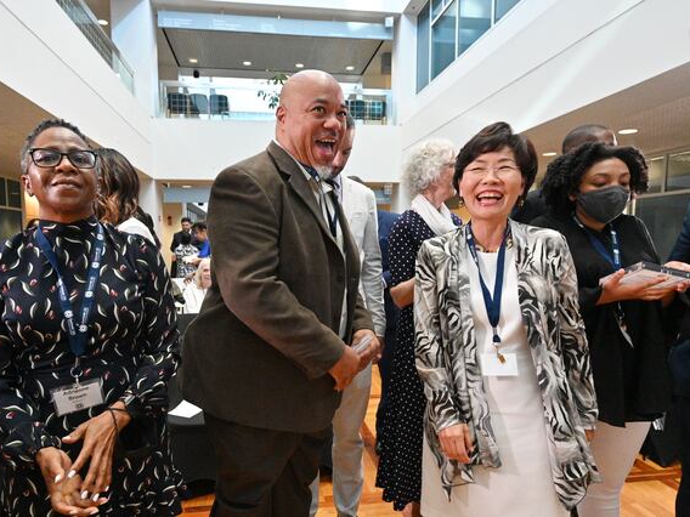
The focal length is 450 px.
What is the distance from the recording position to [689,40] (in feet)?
11.9

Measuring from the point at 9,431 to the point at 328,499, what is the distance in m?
1.82

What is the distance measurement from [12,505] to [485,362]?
4.33ft

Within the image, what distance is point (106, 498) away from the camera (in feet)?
3.87

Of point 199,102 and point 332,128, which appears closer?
point 332,128

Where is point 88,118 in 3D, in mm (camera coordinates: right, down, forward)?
(-3699, -2021, 6455)

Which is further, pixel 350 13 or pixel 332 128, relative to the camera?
pixel 350 13

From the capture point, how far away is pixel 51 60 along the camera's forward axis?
206 inches

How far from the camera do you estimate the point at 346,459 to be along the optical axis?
2.01 meters

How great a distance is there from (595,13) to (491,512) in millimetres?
5217

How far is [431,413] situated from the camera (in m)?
1.34

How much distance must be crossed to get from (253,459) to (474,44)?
8150 millimetres

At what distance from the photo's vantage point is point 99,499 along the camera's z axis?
3.68 ft

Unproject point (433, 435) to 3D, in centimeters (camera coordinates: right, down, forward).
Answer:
(27, 54, 137)

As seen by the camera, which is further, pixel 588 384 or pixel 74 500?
pixel 588 384

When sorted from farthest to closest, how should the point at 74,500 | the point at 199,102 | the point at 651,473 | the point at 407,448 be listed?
the point at 199,102
the point at 651,473
the point at 407,448
the point at 74,500

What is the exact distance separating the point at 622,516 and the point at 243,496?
2.09 meters

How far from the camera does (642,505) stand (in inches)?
94.2

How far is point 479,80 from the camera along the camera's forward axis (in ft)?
24.2

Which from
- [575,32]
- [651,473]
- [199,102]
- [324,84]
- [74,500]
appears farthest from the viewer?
[199,102]

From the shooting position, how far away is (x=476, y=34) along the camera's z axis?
25.5 feet

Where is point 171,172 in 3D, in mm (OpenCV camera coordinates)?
(-4051, -2006, 10484)

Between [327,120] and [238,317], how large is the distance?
642 mm
